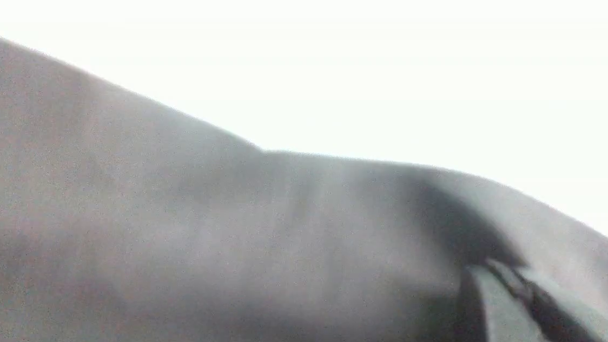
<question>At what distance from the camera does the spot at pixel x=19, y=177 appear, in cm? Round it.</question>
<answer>Estimated at 18 centimetres.</answer>
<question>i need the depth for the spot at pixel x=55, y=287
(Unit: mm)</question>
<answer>167 millimetres.</answer>
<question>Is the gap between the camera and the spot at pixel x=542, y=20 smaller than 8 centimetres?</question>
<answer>No.</answer>
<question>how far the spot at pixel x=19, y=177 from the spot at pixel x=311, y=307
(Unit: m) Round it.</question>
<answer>It comes to 0.11 metres.</answer>
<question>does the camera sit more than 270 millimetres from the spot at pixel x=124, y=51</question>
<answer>No.</answer>
